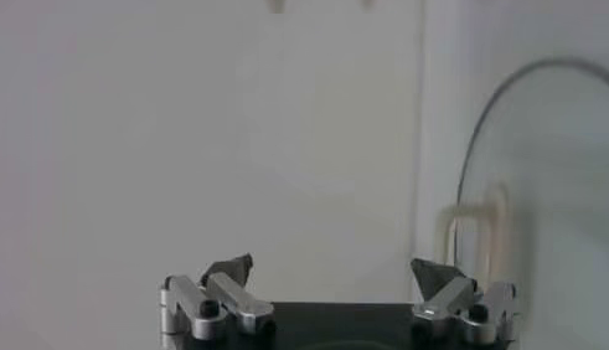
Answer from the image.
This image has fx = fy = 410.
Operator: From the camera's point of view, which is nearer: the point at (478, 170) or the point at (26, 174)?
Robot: The point at (478, 170)
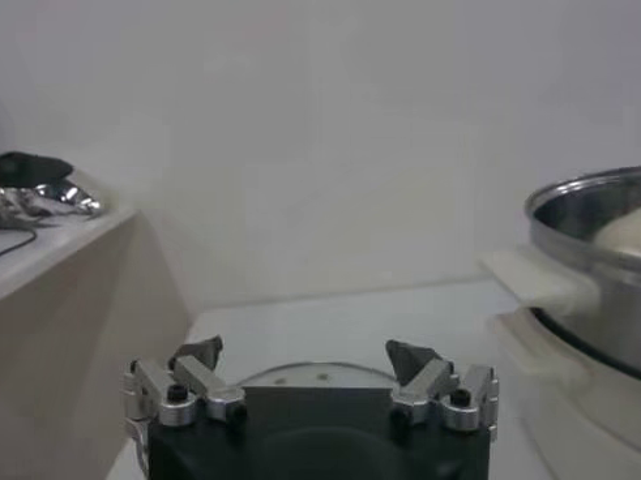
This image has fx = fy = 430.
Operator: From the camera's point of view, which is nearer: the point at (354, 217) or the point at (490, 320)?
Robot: The point at (490, 320)
